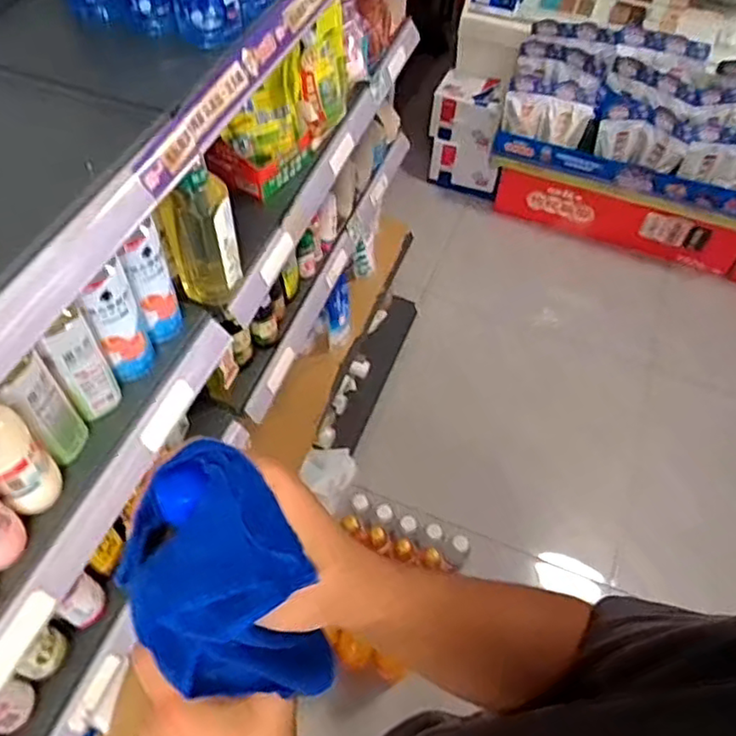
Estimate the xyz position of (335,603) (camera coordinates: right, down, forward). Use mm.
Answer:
(-17, 124, 332)

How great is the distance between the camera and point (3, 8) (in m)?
0.75

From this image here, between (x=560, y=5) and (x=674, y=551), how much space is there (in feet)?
5.83

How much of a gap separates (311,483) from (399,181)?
140.0 cm

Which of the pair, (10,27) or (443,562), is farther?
(443,562)

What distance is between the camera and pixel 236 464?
324 millimetres

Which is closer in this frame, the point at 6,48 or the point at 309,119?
the point at 6,48

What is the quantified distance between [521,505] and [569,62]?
1.41 m

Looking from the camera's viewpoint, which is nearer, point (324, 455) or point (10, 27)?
point (10, 27)

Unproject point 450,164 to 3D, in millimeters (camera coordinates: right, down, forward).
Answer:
(304, -755, 2344)

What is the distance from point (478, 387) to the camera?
211.4cm

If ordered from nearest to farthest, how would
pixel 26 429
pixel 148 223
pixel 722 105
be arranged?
pixel 26 429, pixel 148 223, pixel 722 105

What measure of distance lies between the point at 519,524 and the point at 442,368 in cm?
57.3

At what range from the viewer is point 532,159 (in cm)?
213.0

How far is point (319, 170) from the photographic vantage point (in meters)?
1.06

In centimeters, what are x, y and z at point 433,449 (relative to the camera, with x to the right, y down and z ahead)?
(22.9, 28.3, 220.1)

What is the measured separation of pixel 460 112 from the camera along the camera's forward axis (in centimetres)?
219.7

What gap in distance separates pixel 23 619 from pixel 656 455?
1.50 meters

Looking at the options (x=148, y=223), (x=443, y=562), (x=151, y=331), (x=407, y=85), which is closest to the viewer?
(x=148, y=223)

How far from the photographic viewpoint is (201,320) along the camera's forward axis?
0.86m

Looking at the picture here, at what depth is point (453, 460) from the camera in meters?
2.19

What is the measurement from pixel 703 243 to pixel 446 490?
1.26 metres

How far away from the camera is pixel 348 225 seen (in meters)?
1.33
